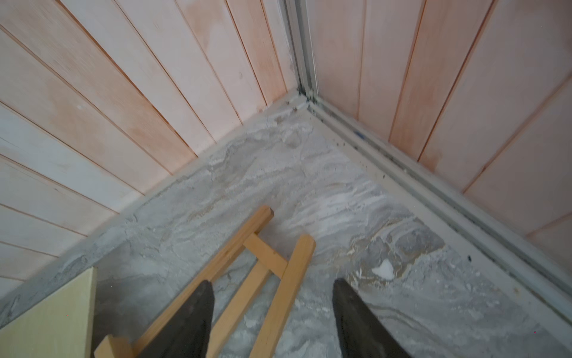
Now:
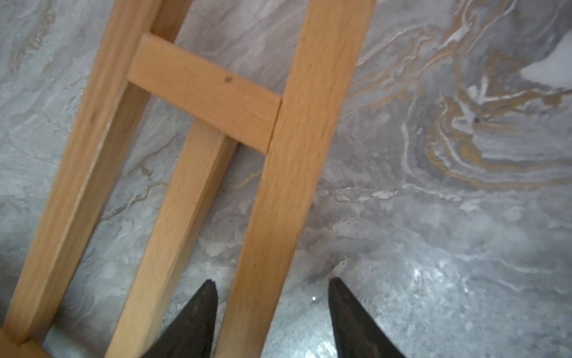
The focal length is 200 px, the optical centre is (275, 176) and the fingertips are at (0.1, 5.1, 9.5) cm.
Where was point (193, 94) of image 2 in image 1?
[262, 254]
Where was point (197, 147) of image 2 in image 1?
[257, 271]
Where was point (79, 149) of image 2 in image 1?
[215, 263]
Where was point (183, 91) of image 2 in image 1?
[259, 252]
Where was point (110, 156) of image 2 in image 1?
[223, 268]
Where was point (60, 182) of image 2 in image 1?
[201, 275]
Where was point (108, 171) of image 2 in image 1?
[221, 273]
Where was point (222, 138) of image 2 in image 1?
[266, 270]
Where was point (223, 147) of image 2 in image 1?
[266, 273]
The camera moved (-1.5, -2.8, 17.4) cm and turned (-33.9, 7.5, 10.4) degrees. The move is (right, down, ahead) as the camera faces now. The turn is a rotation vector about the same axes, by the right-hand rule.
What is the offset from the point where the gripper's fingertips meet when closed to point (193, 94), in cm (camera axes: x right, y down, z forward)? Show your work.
In image 1: (262, 254)
Lens distortion: small, but non-square pixels can throw off triangulation
Estimated depth: about 7.7 cm
Right of the camera: about -3.2 cm
Down from the camera: about -3.0 cm
Offset = (right, down, depth) - fingertips = (-3.2, -3.0, 7.7) - (0.1, 5.1, 9.5) = (-3.3, -8.1, -1.8) cm
Would closing now pinch that exact spot? no
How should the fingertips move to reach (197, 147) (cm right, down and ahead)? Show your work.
In image 1: (257, 271)
Lens distortion: small, but non-square pixels can throw off triangulation
Estimated depth: about 9.2 cm
Right of the camera = (x - centre x) * depth / focal length = (197 - 275) * 9.2 / 200 = -3.6 cm
Down from the camera = (y - centre y) * depth / focal length = (147 - 176) * 9.2 / 200 = -1.3 cm
Offset = (right, down, depth) - fingertips = (-3.6, -1.3, 9.2) - (0.1, 5.1, 9.5) = (-3.7, -6.4, -0.3) cm
Would closing now pinch that exact spot? no
